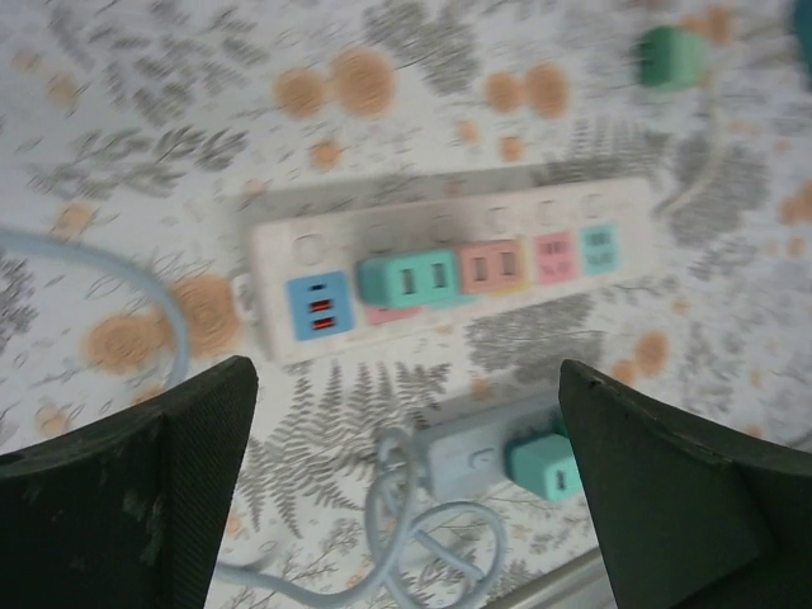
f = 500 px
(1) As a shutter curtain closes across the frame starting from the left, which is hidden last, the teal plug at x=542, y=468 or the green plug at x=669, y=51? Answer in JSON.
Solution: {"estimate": "the green plug"}
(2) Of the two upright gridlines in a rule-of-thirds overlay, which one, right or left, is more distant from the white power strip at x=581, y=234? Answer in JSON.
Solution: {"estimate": "left"}
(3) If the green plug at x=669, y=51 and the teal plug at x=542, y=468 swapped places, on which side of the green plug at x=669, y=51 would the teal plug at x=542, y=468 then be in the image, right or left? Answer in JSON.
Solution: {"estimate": "right"}
